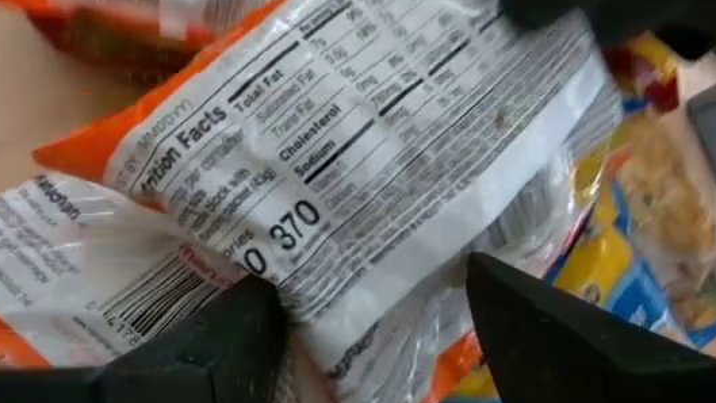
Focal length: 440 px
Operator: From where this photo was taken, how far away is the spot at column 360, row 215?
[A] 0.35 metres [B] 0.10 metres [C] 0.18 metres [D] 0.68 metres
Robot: B
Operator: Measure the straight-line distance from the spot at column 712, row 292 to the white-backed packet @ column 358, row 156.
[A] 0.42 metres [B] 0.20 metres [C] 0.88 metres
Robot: B
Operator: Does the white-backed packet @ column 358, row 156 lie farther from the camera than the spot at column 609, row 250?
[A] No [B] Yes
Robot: A
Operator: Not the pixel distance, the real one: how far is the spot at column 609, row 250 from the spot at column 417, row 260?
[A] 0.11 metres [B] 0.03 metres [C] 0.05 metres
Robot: A
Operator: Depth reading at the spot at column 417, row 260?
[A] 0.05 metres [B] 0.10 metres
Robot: B
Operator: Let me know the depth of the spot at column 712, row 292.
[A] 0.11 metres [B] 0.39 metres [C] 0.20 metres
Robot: C
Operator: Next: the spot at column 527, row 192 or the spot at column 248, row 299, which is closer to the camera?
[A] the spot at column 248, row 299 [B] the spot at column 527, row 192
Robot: A
